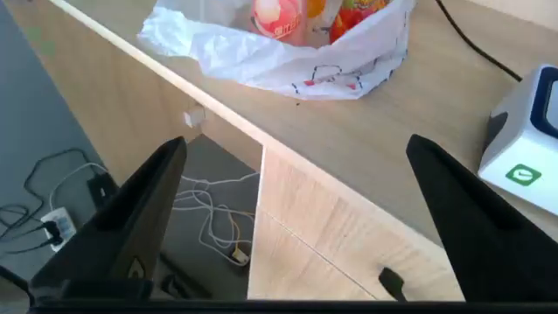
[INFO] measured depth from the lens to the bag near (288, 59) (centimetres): 24.1
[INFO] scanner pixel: (528, 130)
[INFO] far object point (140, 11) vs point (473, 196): point (140, 11)
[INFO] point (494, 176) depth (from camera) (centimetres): 24.4
